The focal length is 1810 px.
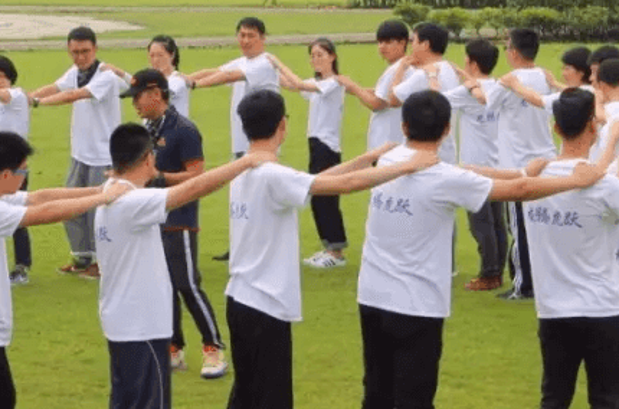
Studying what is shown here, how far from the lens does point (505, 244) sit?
47.5 feet

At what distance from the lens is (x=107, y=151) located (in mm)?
13798

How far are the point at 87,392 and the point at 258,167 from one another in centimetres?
314

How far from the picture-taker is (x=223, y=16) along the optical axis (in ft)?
122

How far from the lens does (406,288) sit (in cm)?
849

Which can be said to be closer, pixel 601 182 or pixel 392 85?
pixel 601 182

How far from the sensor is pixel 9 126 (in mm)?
13971

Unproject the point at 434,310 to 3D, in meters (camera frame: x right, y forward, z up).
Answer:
(0.57, 8.53, -0.49)

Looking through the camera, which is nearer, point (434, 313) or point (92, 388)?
point (434, 313)

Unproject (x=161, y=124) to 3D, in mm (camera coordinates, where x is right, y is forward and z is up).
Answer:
(-931, 11424, 504)

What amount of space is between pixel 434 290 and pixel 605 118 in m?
3.29

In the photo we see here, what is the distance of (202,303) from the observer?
1107 cm

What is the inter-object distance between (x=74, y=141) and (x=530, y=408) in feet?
15.1

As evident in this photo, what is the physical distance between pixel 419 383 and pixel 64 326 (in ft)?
15.2

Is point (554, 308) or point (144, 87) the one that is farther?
point (144, 87)

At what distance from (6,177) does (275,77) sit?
5998mm

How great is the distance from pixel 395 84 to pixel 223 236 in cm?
334

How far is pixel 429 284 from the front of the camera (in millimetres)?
8520

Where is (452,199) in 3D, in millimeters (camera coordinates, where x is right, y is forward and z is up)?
(656, 8452, 26)

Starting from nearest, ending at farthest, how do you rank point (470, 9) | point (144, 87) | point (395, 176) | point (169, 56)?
point (395, 176), point (144, 87), point (169, 56), point (470, 9)

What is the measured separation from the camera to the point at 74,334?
12.4 m

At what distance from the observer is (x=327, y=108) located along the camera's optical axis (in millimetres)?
14430

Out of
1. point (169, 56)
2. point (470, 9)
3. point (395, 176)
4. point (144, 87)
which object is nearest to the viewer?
point (395, 176)
